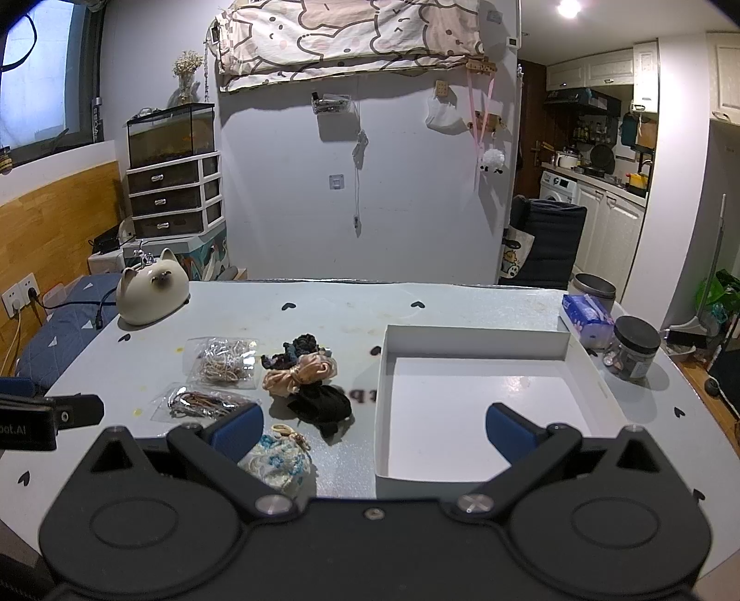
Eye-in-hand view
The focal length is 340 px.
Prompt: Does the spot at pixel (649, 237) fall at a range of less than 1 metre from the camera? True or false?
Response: false

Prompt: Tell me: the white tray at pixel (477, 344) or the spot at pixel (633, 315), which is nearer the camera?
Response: the white tray at pixel (477, 344)

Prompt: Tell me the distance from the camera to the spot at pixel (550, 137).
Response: approximately 2.80 metres

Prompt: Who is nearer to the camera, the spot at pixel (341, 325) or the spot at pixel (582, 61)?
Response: the spot at pixel (341, 325)

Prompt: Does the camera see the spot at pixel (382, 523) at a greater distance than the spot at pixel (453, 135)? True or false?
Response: false

